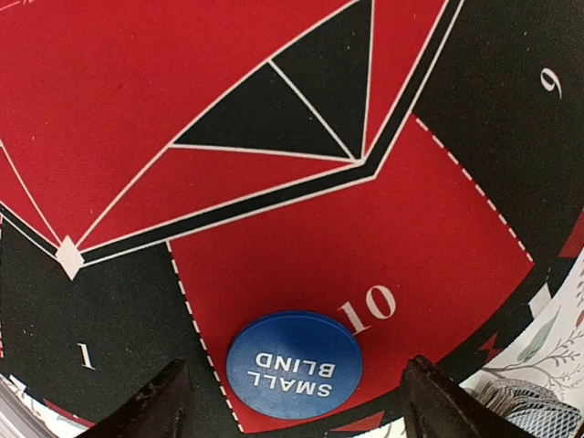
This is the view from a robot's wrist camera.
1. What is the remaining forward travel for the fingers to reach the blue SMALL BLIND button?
Roughly 6 mm.
